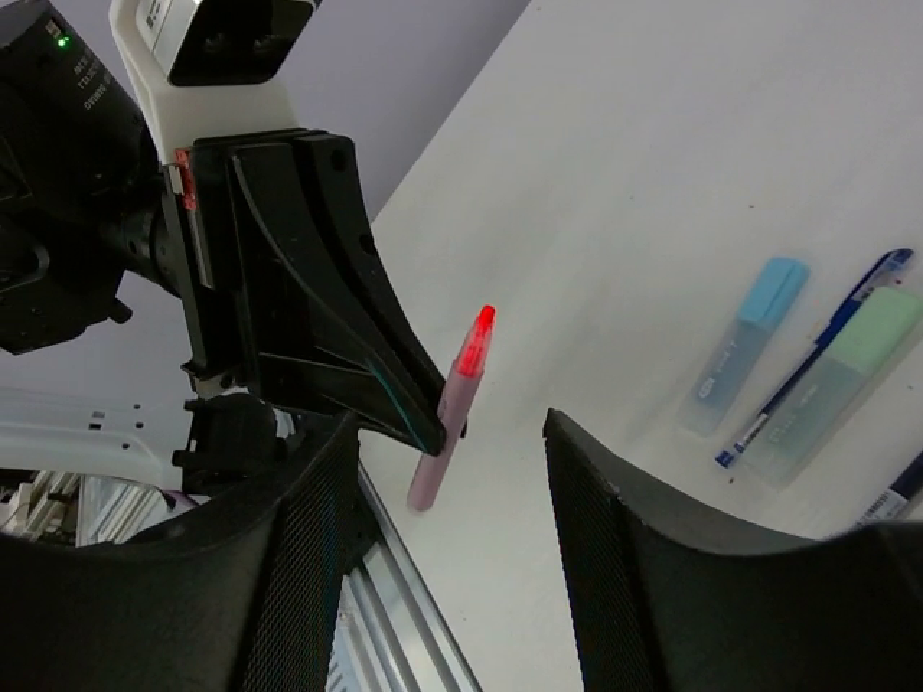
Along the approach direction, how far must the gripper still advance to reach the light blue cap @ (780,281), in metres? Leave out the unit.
0.157
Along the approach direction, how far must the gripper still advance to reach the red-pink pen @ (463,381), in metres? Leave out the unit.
0.033
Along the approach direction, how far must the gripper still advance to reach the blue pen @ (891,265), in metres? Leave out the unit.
0.144
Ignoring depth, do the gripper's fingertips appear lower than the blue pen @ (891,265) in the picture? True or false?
True.
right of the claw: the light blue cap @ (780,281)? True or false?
True.
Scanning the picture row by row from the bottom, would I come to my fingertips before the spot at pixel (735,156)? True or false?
True.
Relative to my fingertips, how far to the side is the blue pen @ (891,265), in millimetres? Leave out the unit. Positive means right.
235
